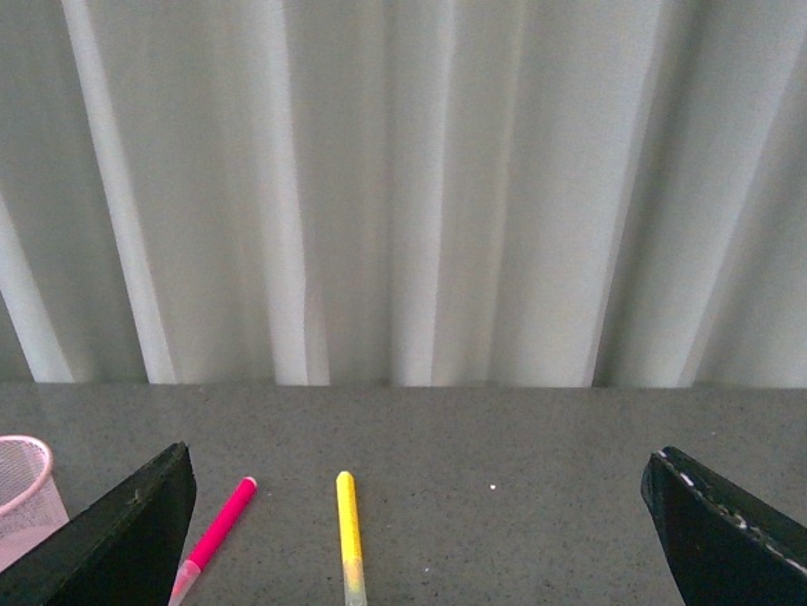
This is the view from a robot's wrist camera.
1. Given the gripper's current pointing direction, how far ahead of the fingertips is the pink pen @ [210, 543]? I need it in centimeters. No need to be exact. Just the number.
22
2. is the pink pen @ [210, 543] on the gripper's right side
No.
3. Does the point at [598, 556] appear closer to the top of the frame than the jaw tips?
No.
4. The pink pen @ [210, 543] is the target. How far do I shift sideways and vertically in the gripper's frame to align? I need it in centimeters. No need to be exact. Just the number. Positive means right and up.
(-13, -29)
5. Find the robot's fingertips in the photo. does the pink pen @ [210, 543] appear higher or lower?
Lower.
